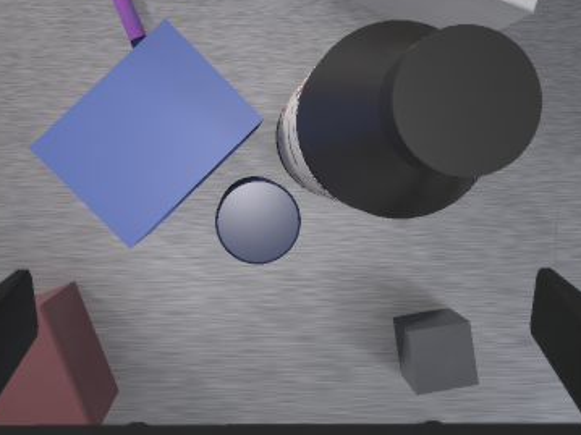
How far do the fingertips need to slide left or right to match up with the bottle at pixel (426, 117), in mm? 28 right
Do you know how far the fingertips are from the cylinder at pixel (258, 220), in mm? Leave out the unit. 108
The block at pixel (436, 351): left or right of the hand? right
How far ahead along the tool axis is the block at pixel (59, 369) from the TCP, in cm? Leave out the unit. 8.5
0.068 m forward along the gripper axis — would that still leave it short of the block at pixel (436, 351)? yes
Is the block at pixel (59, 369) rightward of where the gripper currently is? no
